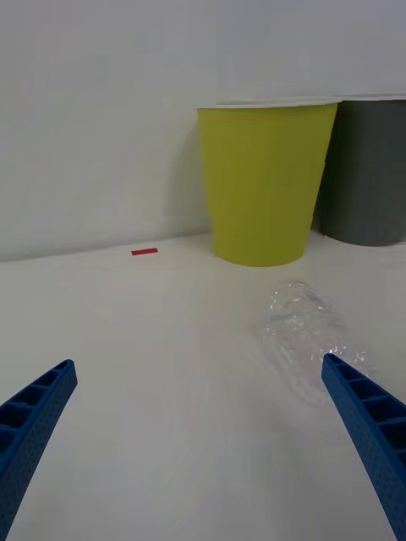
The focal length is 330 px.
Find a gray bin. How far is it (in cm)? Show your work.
Pixel: (363, 187)
Opposite edges: (360, 101), (360, 244)
Apparent span = 244 − 101 = 143 px
Actual span ≈ 22.8 cm
Distance from the camera = focal length × actual span ÷ apparent span = 330 × 22.8 ÷ 143 = 52.6 cm
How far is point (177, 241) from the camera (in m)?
0.63
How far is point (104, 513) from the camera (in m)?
0.22
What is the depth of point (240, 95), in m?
0.56
